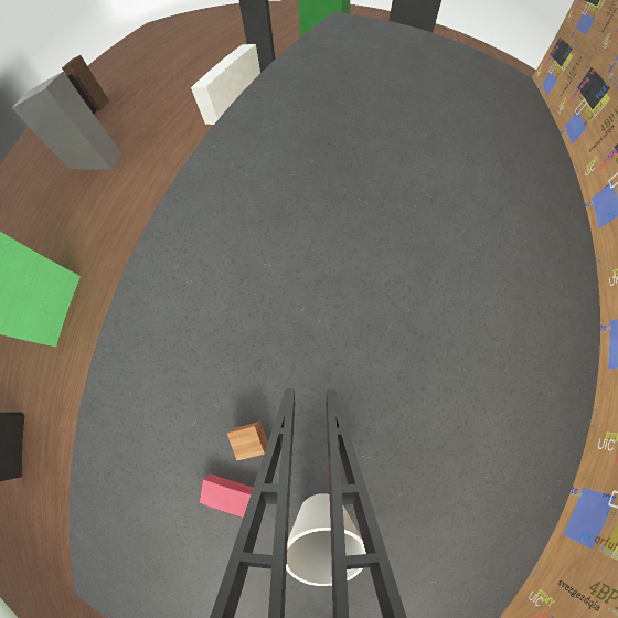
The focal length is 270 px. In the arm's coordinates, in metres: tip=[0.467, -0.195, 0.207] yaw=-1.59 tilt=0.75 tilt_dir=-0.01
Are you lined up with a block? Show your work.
Block: pixel (225, 494)
Where the gripper would land, going straight down: (312, 385)
Error right in the picture ≈ -0.091 m
Error up in the picture ≈ -0.125 m
Picture right, in the arm's axes = (cos(yaw), sin(yaw)) = (cos(-1.59), sin(-1.59)) = (-0.019, -1.000)
Picture up, in the arm's axes = (-sin(yaw), cos(yaw)) = (1.000, -0.019)
Move = error right × picture right + error up × picture up = -0.091 × (-0.019, -1.000) + (-0.125) × (1.000, -0.019) = (-0.123, 0.093) m
New position = tip + move = (0.467, -0.195) + (-0.123, 0.093) = (0.344, -0.102) m
Distance to move = √((-0.123)² + 0.093²) = 0.154 m
Lined up (within 0.02 m)? 0.154 ≥ 0.02, so no
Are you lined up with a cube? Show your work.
Cube: pixel (247, 440)
Where the gripper would land, going straight down: (312, 385)
Error right in the picture ≈ -0.062 m
Error up in the picture ≈ -0.056 m
Picture right, in the arm's axes = (cos(yaw), sin(yaw)) = (cos(-1.59), sin(-1.59)) = (-0.019, -1.000)
Picture up, in the arm's axes = (-sin(yaw), cos(yaw)) = (1.000, -0.019)
Move = error right × picture right + error up × picture up = -0.062 × (-0.019, -1.000) + (-0.056) × (1.000, -0.019) = (-0.055, 0.063) m
New position = tip + move = (0.467, -0.195) + (-0.055, 0.063) = (0.412, -0.132) m
Distance to move = √((-0.055)² + 0.063²) = 0.084 m
Lined up (within 0.02 m)? 0.084 ≥ 0.02, so no
